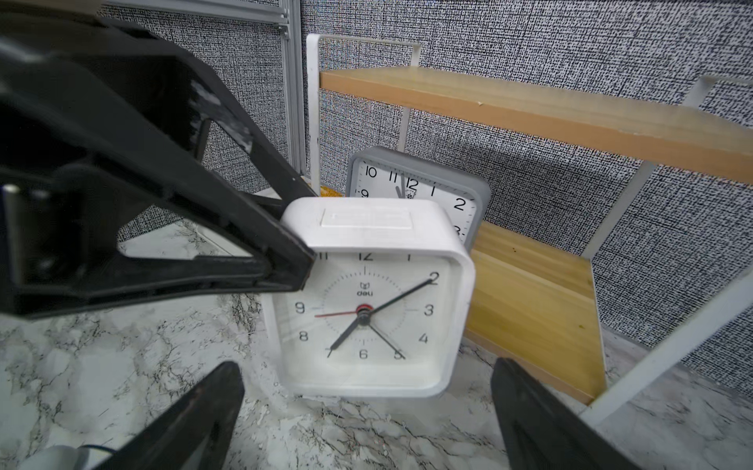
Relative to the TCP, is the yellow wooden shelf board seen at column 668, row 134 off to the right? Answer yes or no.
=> yes
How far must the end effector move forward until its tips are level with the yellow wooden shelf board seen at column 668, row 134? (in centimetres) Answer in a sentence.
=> Projected onto the approach axis, the distance from the fingertips to the yellow wooden shelf board seen at column 668, row 134 comes to 8.1cm.
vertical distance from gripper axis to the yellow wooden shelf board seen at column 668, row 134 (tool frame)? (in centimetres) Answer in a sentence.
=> The TCP, moving up or down in the tool frame to center on the yellow wooden shelf board seen at column 668, row 134, needs to go 6.7cm up.
